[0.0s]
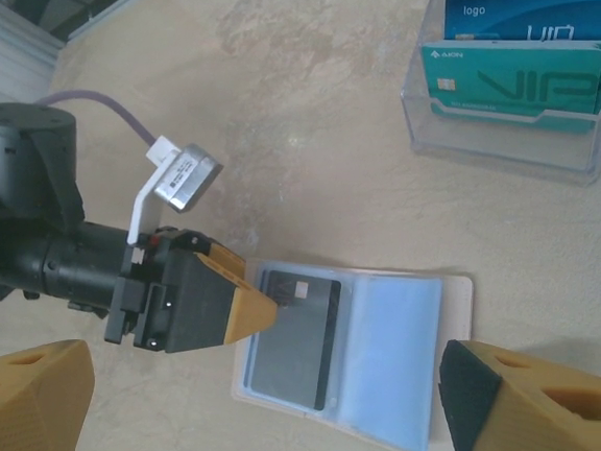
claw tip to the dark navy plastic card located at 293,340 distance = 0.210 m
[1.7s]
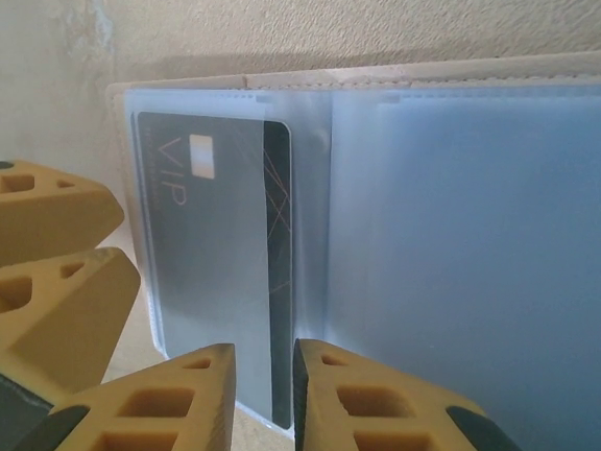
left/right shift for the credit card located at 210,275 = 0.017 m left
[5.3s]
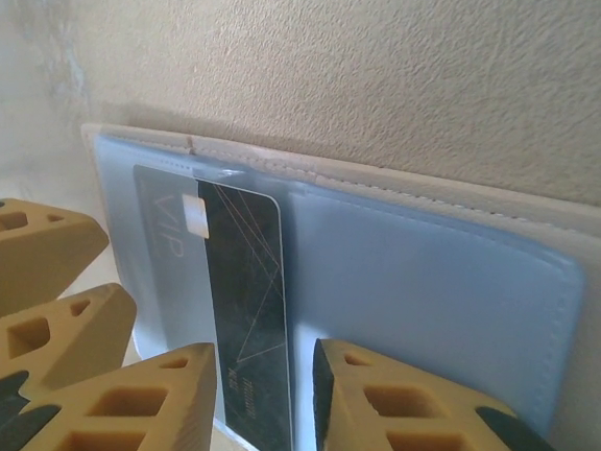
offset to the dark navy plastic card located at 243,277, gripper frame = 0.006 m left, 0.010 m up, 0.018 m forward
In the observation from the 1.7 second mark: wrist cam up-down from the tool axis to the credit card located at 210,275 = 0.003 m up
